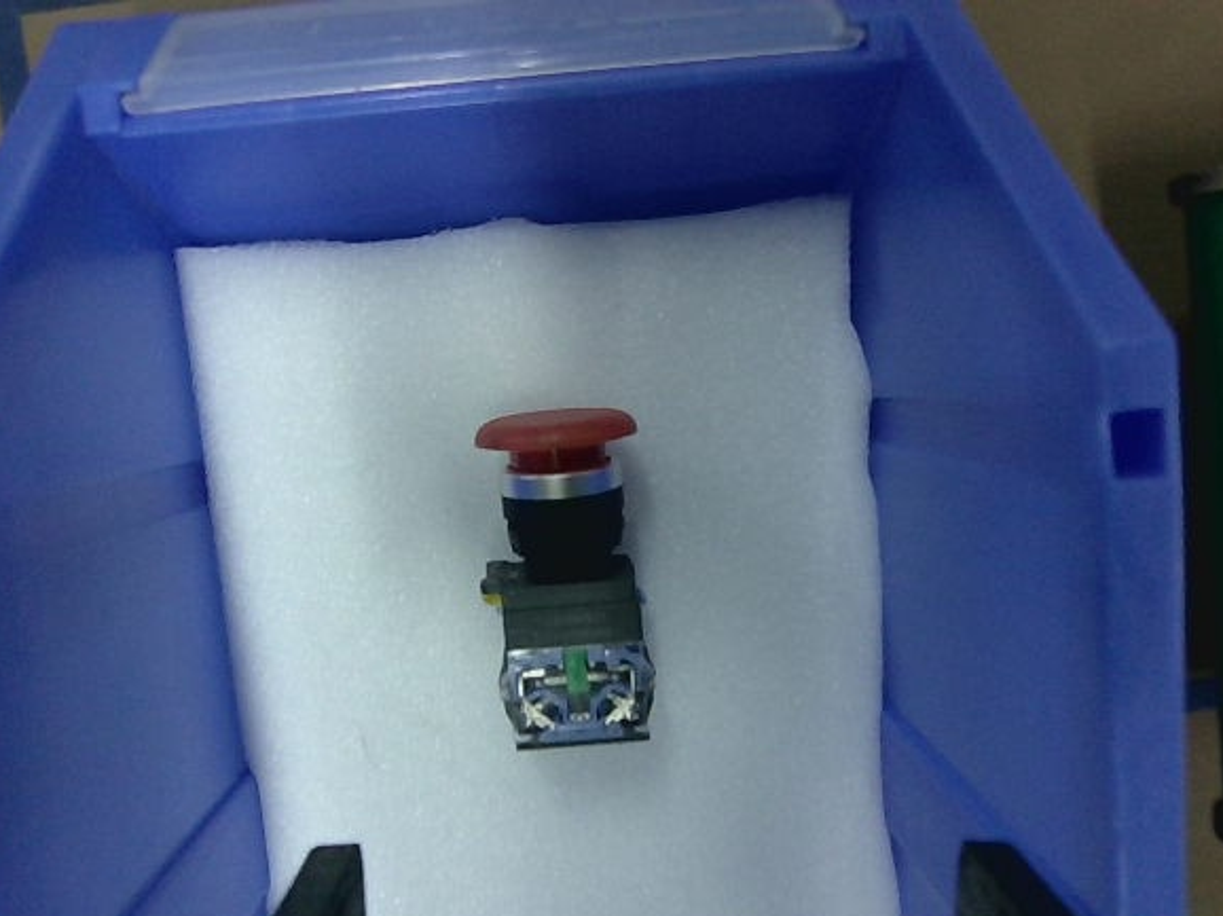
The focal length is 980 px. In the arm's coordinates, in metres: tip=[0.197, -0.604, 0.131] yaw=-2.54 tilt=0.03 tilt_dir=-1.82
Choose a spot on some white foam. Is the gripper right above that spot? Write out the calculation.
White foam: pixel (703, 868)
Spot straight below the gripper: (639, 718)
Gap right in the picture ≈ 0.018 m
Gap up in the picture ≈ -0.053 m
Picture right, in the arm's axes = (cos(yaw), sin(yaw)) = (cos(-2.54), sin(-2.54)) = (-0.824, -0.566)
Picture up, in the arm's axes = (-sin(yaw), cos(yaw)) = (0.566, -0.824)
Move = gap right · picture right + gap up · picture up = 0.018 · (-0.824, -0.566) + (-0.053) · (0.566, -0.824) = (-0.045, 0.033) m
Target = tip + move = (0.197, -0.604) + (-0.045, 0.033) = (0.152, -0.571) m
Distance to move = √((-0.045)² + 0.033²) = 0.056 m
Lined up (within 0.02 m)? 0.056 ≥ 0.02, so no
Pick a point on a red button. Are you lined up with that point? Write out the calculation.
Red button: pixel (553, 438)
Spot straight below the gripper: (639, 718)
Gap right in the picture ≈ -0.019 m
Gap up in the picture ≈ 0.069 m
Picture right, in the arm's axes = (cos(yaw), sin(yaw)) = (cos(-2.54), sin(-2.54)) = (-0.824, -0.566)
Picture up, in the arm's axes = (-sin(yaw), cos(yaw)) = (0.566, -0.824)
Move = gap right · picture right + gap up · picture up = -0.019 · (-0.824, -0.566) + 0.069 · (0.566, -0.824) = (0.055, -0.046) m
Target = tip + move = (0.197, -0.604) + (0.055, -0.046) = (0.252, -0.650) m
Distance to move = √(0.055² + (-0.046)²) = 0.072 m
Lined up (within 0.02 m)? 0.072 ≥ 0.02, so no
